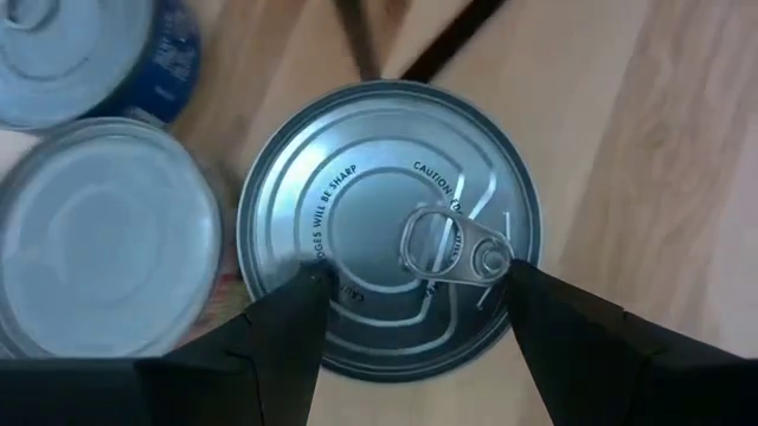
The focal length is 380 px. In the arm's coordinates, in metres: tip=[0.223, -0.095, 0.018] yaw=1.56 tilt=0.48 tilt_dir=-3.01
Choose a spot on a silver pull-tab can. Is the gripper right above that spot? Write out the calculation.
Silver pull-tab can: pixel (391, 225)
Spot straight below the gripper: (418, 283)
Error right in the picture ~ -0.007 m
Error up in the picture ~ 0.016 m
Picture right, in the arm's axes = (cos(yaw), sin(yaw)) = (cos(1.56), sin(1.56)) = (0.011, 1.000)
Picture up, in the arm's axes = (-sin(yaw), cos(yaw)) = (-1.000, 0.011)
Move = error right * picture right + error up * picture up = -0.007 * (0.011, 1.000) + 0.016 * (-1.000, 0.011) = (-0.016, -0.007) m
New position = tip + move = (0.223, -0.095) + (-0.016, -0.007) = (0.207, -0.102) m
Distance to move = sqrt((-0.016)**2 + (-0.007)**2) = 0.017 m
Lined up (within 0.02 m)? 0.017 < 0.02, so yes
